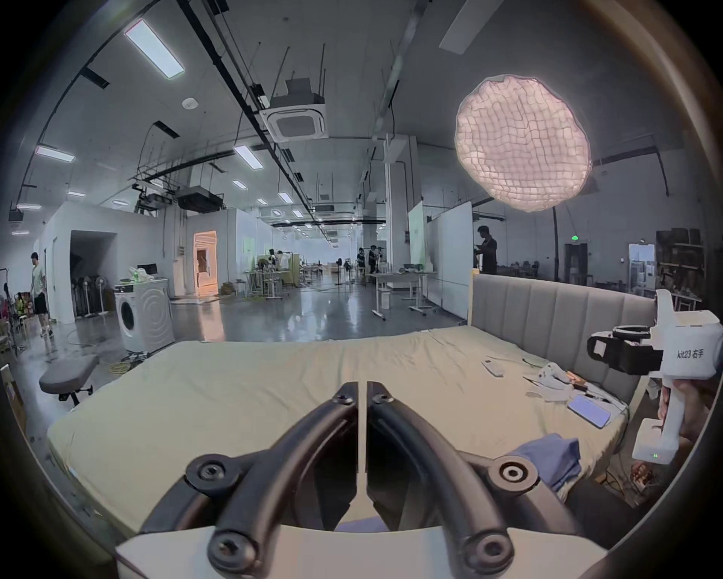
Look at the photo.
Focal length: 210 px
1. What's the range from the camera to the point at (186,270)?
About 575 centimeters.
2. From the camera, how far is the point at (192,421)?
About 43 centimeters.
3. How much deeper does the point at (375,109) sit in the image than the point at (179,315)?
About 65 centimeters.
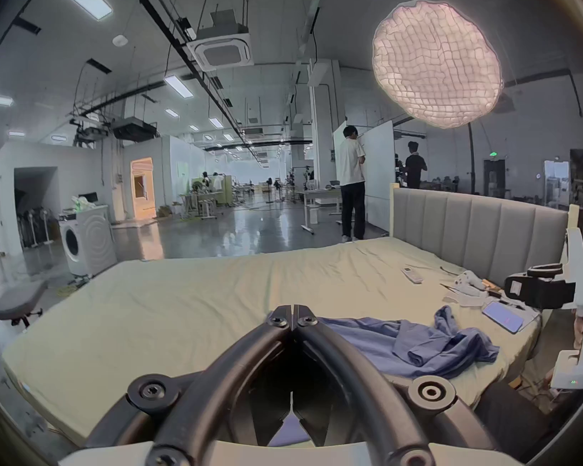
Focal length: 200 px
4. What's the range from the camera to the point at (391,149)?
About 262 centimeters.
5. From the camera, how far is the point at (256,300)?
About 75 centimeters.
6. How much deeper does the point at (390,170) sit in the image than the point at (287,261)?
About 165 centimeters.
